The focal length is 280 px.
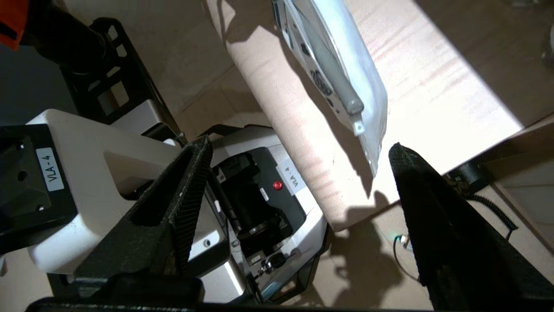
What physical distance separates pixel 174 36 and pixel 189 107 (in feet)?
1.24

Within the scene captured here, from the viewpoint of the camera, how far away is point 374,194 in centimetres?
29.1

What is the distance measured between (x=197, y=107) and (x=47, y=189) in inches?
42.43

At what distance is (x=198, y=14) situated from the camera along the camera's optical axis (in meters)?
1.31

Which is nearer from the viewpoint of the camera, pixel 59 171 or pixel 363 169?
pixel 59 171

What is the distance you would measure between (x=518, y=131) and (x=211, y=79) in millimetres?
1160

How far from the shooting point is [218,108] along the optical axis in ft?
4.00

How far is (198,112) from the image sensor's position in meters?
1.25

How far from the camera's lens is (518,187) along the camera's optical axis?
78.5 cm

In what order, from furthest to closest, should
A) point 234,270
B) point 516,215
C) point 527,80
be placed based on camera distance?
point 516,215
point 234,270
point 527,80

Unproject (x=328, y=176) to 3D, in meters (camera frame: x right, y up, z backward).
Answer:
(0.054, -0.023, -0.308)

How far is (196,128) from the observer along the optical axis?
1241mm

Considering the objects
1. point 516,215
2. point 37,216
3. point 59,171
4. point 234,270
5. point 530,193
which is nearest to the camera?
point 37,216

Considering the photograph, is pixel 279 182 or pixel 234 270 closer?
pixel 234 270

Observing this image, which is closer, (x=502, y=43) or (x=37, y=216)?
(x=37, y=216)

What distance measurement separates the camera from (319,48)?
0.574 ft

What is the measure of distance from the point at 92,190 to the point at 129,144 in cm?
11.1

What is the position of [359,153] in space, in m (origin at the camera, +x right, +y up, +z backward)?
(0.086, 0.003, -0.301)

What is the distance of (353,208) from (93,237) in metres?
0.24

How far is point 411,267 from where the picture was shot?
93.9 cm

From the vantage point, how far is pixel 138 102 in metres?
0.51

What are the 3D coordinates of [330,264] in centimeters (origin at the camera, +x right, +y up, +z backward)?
(19.1, -40.1, -102.3)

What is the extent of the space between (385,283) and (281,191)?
1.646 ft
